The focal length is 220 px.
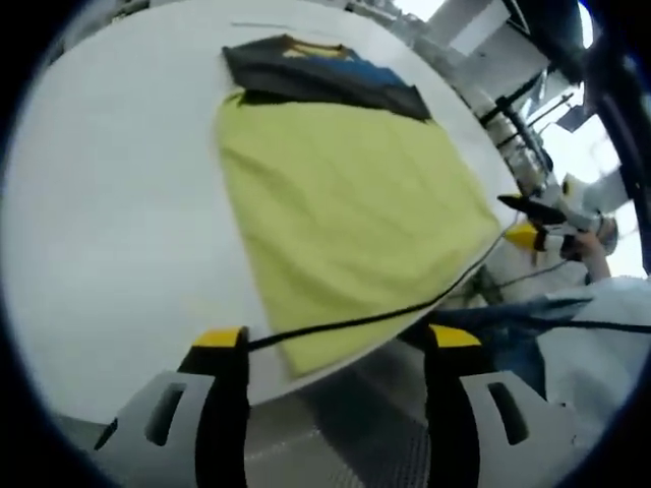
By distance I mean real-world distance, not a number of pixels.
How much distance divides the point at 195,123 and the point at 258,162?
3.14 inches

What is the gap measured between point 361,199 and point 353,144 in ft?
0.22

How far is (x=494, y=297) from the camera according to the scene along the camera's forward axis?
2.634 feet

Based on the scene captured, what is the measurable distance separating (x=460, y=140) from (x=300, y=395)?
19.11 inches

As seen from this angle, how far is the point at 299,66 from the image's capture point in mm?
217

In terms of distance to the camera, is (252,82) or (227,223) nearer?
(227,223)

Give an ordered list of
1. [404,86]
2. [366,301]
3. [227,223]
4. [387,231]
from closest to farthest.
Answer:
[227,223] → [366,301] → [387,231] → [404,86]

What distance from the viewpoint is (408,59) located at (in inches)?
19.74

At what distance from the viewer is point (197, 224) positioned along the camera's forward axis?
125mm

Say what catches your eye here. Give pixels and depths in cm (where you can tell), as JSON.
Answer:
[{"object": "black cable", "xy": [387, 315]}, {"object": "cloth", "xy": [351, 224], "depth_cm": 17.3}]

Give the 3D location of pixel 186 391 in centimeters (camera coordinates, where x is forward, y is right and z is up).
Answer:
(4.8, -5.2, -5.4)

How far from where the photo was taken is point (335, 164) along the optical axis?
18.8cm

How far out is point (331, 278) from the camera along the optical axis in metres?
0.15

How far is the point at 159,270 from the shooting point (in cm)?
10.4

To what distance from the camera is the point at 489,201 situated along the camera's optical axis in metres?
0.32

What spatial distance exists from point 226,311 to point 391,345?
0.416 ft

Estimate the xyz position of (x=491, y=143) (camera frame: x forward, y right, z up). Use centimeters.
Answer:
(51.3, 50.9, 30.6)

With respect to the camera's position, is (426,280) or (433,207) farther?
(433,207)
